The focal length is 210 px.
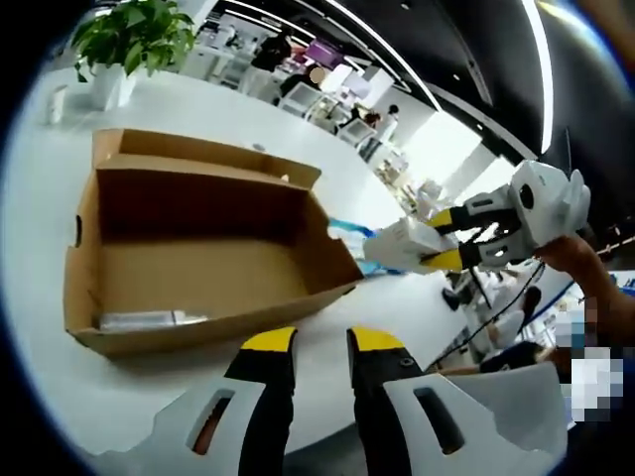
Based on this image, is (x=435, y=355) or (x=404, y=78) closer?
(x=435, y=355)

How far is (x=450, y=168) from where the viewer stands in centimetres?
420.9

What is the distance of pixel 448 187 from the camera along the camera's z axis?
166.09 inches

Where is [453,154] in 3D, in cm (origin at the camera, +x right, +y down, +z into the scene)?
(316.2, -203.5, 415.3)

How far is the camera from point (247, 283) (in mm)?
245

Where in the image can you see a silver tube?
(149,319)

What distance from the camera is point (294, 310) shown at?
20.1 cm

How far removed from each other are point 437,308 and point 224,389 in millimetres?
590

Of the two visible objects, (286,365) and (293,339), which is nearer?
(286,365)

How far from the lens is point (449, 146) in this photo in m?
4.209

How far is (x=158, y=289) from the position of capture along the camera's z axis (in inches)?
6.51

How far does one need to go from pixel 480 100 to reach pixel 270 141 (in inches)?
181.23

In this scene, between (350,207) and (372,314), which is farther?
(350,207)

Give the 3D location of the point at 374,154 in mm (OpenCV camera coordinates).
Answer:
(948, -1584, 3716)

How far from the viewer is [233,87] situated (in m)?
2.166

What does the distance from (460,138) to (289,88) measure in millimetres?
4300

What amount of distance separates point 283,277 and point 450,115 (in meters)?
6.120

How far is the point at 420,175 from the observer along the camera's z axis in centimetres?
458.2
